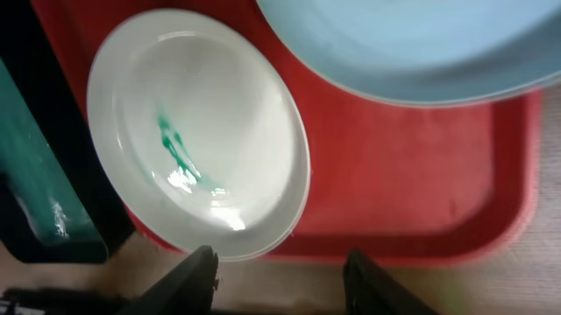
> How far is the point at (38, 220) from me, looking through this camera? I need it in centimeters. Return JSON.
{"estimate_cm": 35.6}
> How far is the point at (247, 153) from me, looking through this camera? I need it in centimeters. Return JSON.
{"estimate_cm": 21.4}
> How far is the point at (234, 224) from me, looking through this camera? I need it in centimeters. Return JSON.
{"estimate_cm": 24.4}
> How far is the point at (486, 192) from me, looking through this camera? I need it in centimeters. Return JSON.
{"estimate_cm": 16.3}
> How far is the point at (358, 129) from me, looking through this camera? I need it in centimeters. Return JSON.
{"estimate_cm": 17.8}
